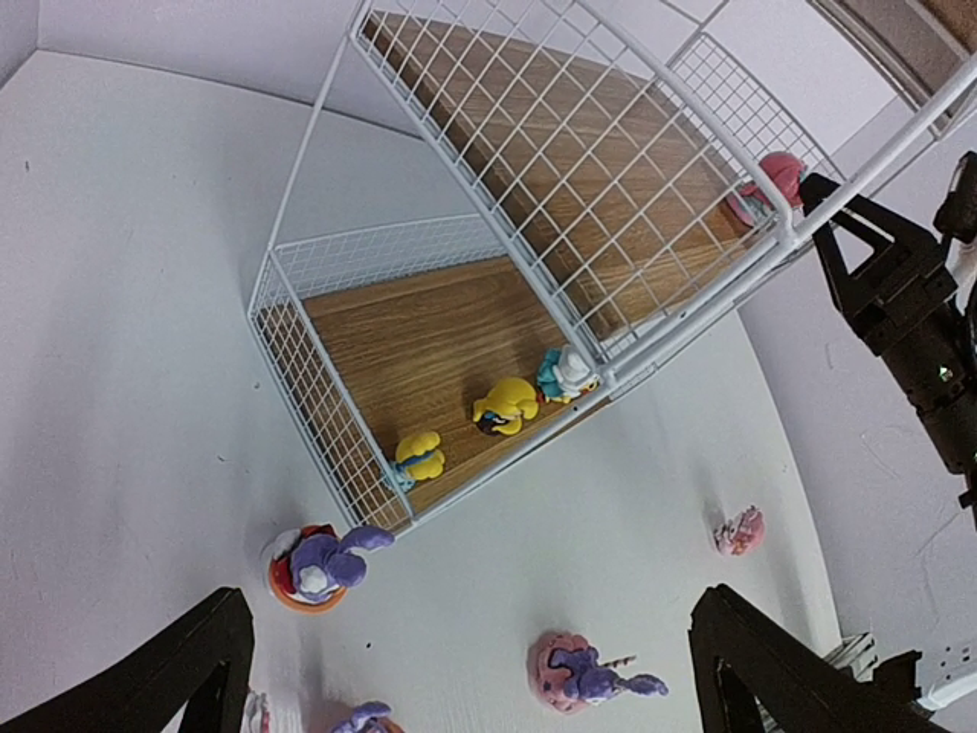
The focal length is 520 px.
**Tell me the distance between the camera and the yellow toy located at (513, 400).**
38.0 cm

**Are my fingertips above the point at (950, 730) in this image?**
yes

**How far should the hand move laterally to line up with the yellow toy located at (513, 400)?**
right 2.9 cm

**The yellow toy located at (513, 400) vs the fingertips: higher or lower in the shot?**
higher

